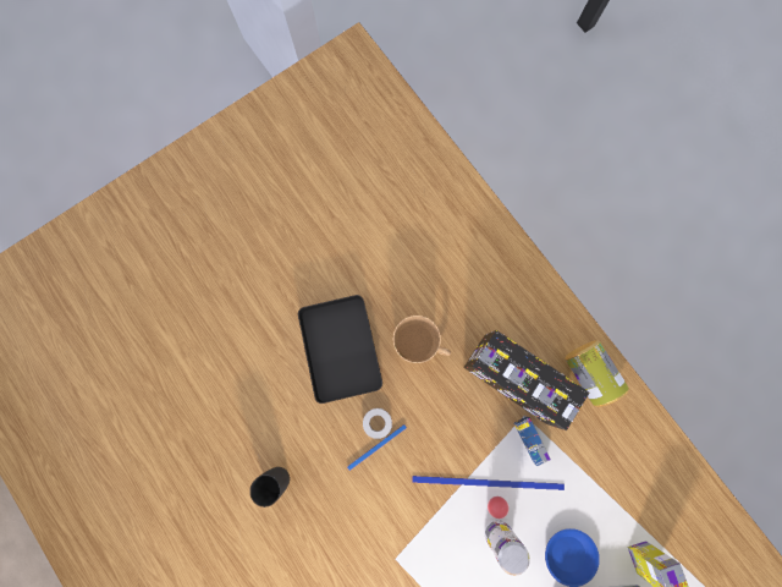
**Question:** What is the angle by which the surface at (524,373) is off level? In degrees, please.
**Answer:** 0 degrees.

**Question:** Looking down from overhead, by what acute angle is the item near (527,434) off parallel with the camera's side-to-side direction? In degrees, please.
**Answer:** 65 degrees.

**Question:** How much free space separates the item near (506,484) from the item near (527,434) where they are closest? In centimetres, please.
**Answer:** 3.4 cm.

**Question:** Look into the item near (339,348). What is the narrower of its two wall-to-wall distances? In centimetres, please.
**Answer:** 13.1 cm.

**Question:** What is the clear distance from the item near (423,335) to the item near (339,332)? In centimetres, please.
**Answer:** 3.9 cm.

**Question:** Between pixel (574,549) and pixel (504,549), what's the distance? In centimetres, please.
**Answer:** 21.2 cm.

